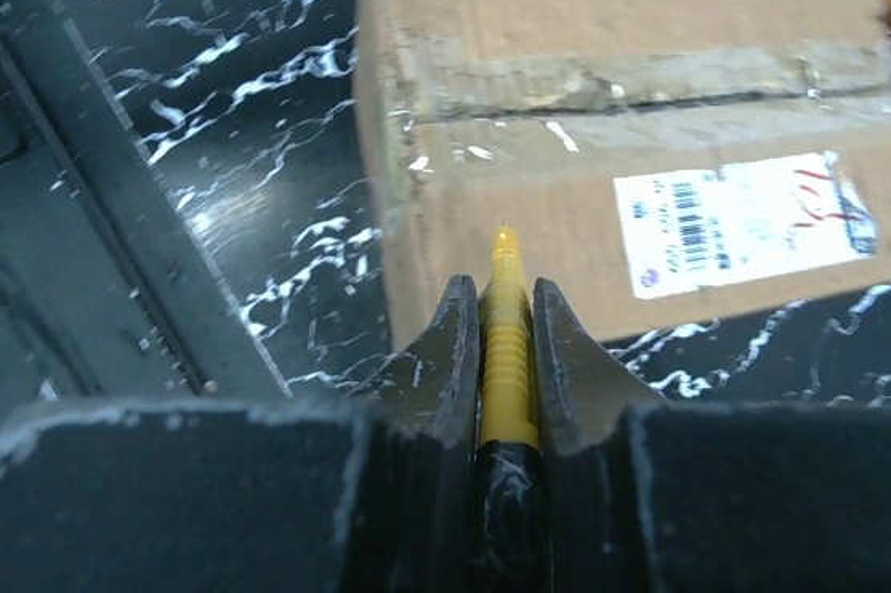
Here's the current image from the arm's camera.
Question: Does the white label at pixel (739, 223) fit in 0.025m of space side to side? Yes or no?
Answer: No

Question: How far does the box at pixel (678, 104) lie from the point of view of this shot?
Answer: About 0.278m

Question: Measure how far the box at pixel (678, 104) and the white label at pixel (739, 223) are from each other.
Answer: About 0.058m

